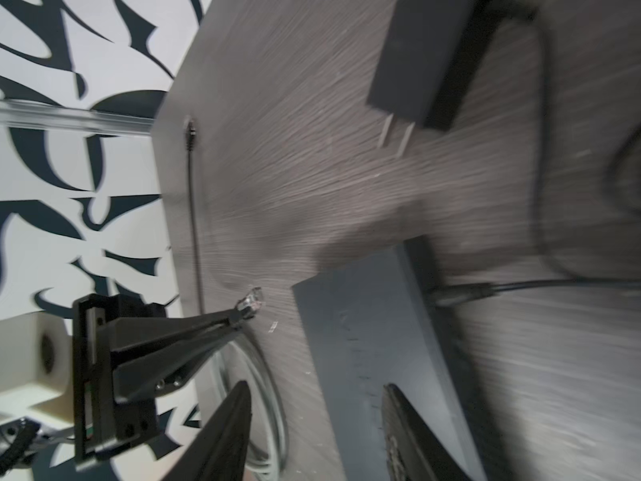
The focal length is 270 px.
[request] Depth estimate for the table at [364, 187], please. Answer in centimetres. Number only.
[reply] 17.0
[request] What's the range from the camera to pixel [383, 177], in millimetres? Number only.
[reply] 158
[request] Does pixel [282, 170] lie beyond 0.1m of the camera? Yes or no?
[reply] Yes.
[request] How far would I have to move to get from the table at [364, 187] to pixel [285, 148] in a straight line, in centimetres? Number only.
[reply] 9.0
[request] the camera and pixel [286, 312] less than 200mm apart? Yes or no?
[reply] No.
